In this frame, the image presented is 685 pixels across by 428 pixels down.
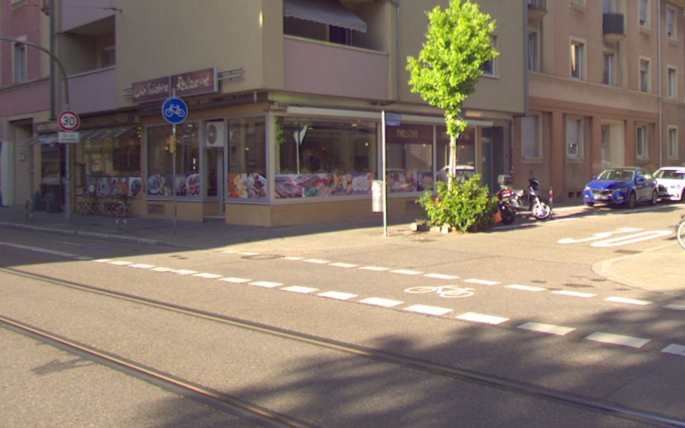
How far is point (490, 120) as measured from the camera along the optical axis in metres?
23.8

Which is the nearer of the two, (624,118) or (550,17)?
(550,17)

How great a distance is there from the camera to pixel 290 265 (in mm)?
11244

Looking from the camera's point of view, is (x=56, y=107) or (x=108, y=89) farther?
(x=56, y=107)

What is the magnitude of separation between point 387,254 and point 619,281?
4.50 meters

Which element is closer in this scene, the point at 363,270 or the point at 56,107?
the point at 363,270

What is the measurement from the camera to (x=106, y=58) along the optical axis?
25580 millimetres

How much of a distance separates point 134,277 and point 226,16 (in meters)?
8.84

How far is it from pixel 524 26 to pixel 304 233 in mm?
12341

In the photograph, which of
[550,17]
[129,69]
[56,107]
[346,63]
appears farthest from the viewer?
[550,17]

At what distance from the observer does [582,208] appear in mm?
24142

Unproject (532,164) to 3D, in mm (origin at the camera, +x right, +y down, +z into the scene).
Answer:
(7390, -1839, 26343)

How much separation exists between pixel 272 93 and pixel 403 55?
14.6ft

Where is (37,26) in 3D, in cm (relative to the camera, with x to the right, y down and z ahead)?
(-1173, -712, 2793)

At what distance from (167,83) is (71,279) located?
9.33m

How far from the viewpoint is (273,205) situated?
17.7 m

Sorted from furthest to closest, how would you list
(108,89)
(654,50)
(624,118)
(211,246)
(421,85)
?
(654,50) > (624,118) > (108,89) > (421,85) > (211,246)

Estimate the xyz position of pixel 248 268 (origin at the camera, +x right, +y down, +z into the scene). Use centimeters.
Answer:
(-143, 80, 1106)

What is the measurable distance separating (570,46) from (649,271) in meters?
20.1

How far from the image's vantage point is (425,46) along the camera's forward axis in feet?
66.7

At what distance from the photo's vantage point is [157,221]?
2134cm

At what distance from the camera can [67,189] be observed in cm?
2710

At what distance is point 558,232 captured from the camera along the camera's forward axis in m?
16.9
